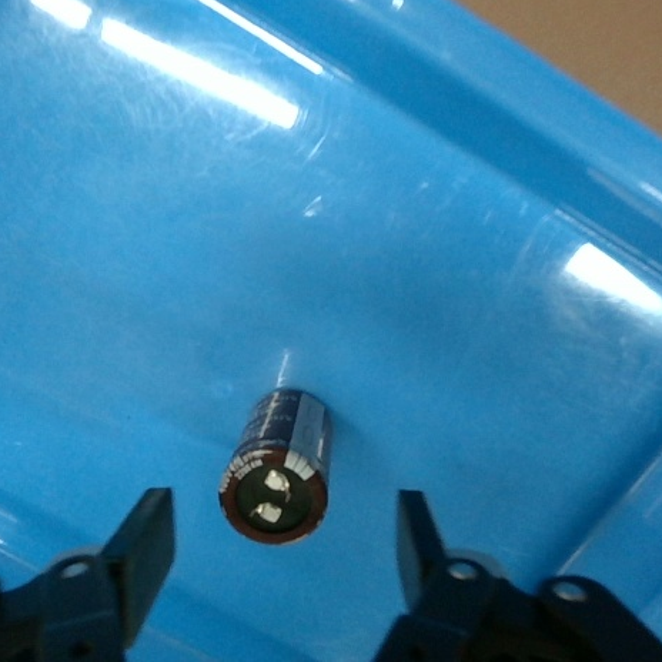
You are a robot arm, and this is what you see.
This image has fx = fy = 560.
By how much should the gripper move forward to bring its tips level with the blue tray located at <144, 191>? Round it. Around 2cm
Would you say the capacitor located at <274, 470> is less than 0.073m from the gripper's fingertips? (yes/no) Yes
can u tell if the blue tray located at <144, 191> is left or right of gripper Left
